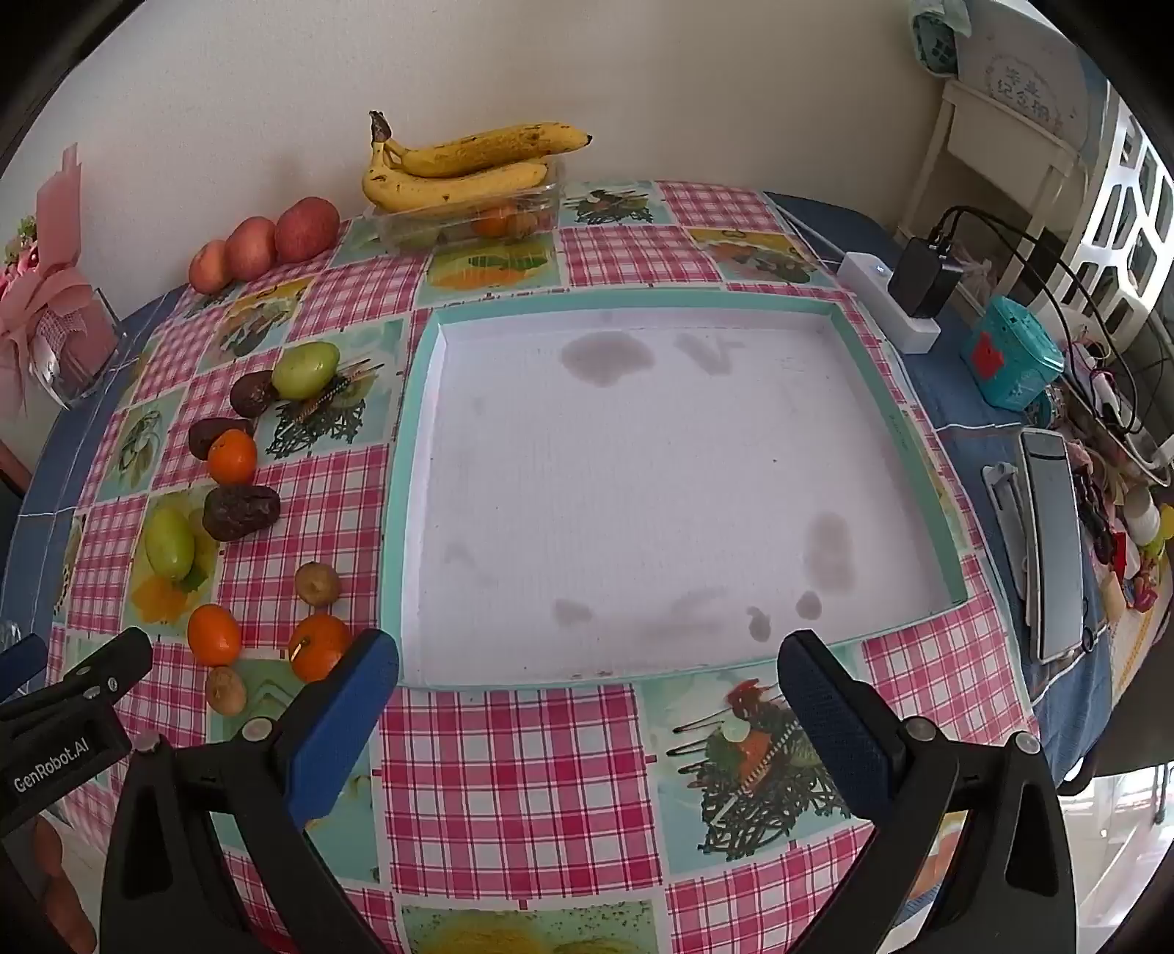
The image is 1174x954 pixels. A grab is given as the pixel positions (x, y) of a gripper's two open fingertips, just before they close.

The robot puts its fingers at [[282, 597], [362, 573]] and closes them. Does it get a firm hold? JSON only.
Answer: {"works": true}

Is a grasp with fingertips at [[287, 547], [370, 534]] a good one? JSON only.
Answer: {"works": false, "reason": "misses"}

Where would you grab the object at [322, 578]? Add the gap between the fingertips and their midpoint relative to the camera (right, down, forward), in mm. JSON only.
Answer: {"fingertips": [[301, 625], [341, 550]], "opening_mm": 43, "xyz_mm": [-129, 40, 191]}

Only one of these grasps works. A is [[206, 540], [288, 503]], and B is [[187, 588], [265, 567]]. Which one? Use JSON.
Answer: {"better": "A", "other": "misses"}

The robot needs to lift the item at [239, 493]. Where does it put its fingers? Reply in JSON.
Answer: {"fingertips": [[244, 481], [247, 550]]}

